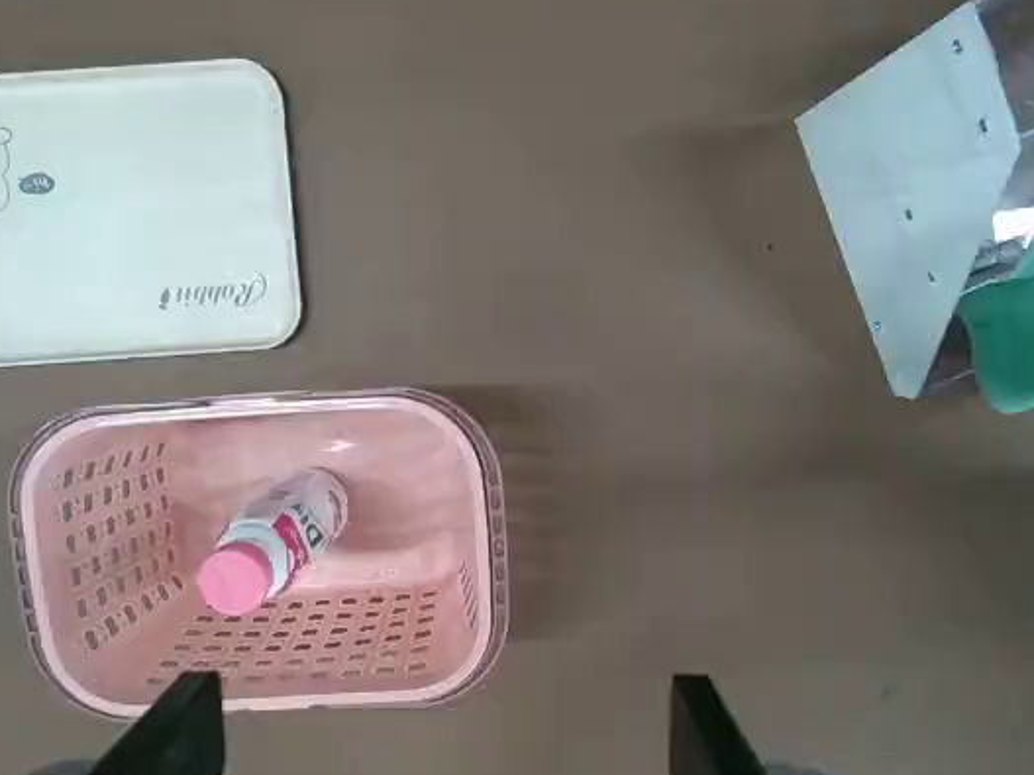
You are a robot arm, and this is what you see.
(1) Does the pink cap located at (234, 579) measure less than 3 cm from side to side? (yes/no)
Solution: no
